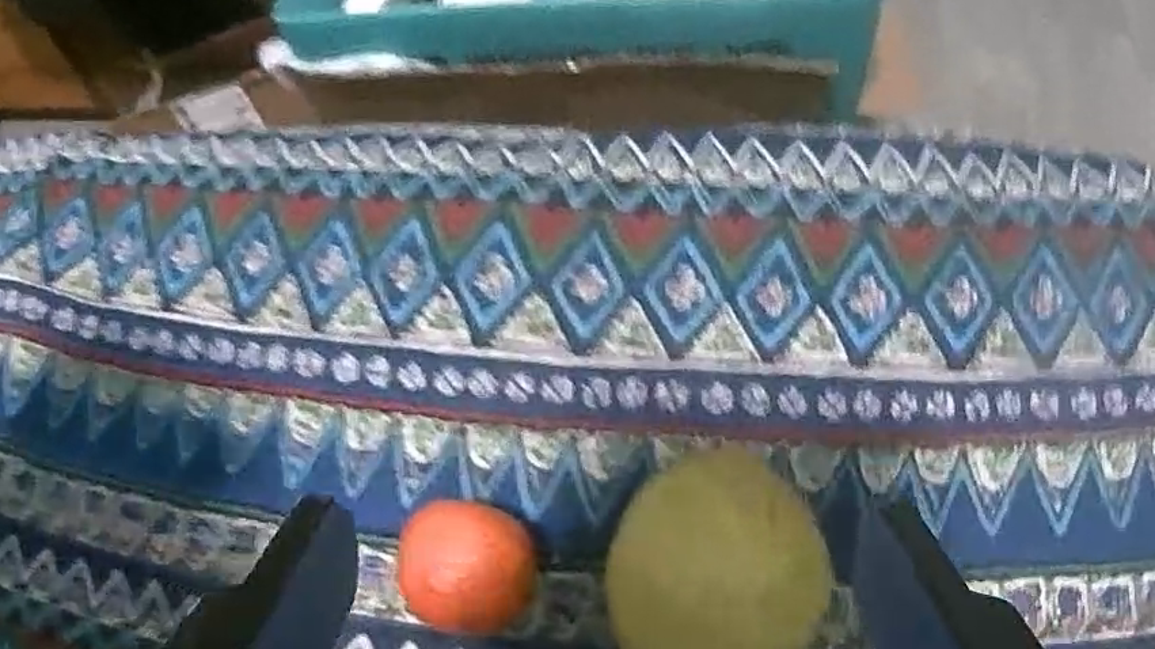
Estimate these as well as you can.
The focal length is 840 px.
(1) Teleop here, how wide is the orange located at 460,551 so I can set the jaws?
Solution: About 44 millimetres across.
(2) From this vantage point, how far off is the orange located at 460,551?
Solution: Estimated at 247 millimetres.
